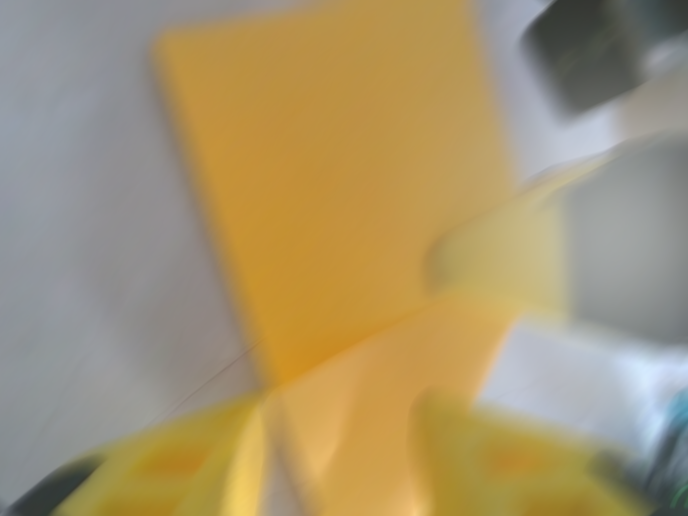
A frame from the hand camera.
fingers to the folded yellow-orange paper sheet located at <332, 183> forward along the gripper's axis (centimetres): 6.8
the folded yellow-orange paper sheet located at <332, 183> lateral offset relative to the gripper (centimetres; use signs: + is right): -0.2
